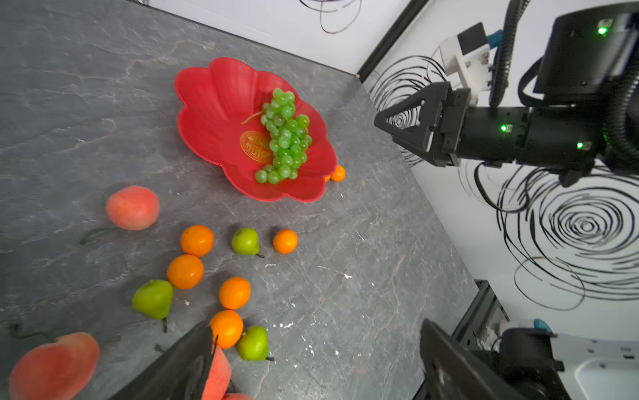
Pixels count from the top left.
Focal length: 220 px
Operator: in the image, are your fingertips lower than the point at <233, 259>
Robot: yes
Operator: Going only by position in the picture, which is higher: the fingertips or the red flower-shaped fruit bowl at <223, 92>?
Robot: the red flower-shaped fruit bowl at <223, 92>
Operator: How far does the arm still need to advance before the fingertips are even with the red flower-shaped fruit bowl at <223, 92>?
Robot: 338 mm
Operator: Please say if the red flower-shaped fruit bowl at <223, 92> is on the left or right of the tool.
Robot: left
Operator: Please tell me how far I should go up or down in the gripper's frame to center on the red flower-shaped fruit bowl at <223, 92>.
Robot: up by 75 mm
